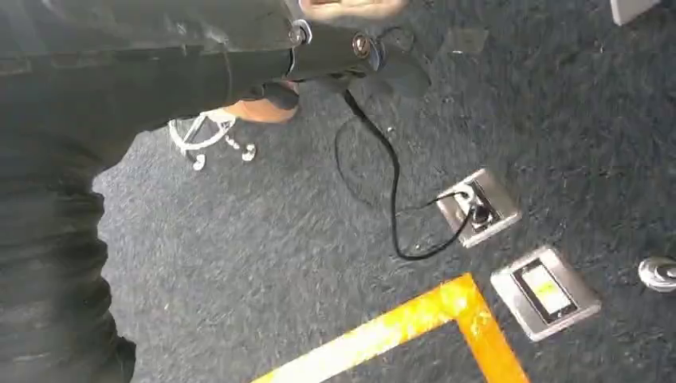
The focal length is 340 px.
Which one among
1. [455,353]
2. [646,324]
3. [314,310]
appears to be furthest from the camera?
[314,310]

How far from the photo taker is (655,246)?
0.509m

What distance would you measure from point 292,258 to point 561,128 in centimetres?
62.7

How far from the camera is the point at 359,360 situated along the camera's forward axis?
0.679 meters

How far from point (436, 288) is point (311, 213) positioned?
346 mm

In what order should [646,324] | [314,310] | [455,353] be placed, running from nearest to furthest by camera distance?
[646,324] → [455,353] → [314,310]

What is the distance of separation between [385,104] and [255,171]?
414mm

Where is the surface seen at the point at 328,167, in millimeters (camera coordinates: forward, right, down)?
(858, -39, -61)

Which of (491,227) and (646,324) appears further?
(491,227)

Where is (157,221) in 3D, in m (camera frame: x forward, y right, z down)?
(1.134, -0.622, 0.097)

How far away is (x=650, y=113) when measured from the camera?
56.2 cm

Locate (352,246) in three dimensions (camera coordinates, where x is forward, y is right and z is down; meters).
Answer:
(0.761, 0.021, 0.121)

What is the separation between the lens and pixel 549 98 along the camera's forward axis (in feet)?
2.127

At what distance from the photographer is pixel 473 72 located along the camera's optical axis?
0.741 m

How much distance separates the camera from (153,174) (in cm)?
122.6

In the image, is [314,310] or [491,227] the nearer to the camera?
[491,227]

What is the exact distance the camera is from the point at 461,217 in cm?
66.5

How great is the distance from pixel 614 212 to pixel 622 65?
0.892ft

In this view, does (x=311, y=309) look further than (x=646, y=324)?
Yes

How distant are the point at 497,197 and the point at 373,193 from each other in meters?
0.259

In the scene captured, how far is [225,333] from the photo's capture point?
0.864 metres

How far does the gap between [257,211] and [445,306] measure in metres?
0.541

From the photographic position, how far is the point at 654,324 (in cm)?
48.5
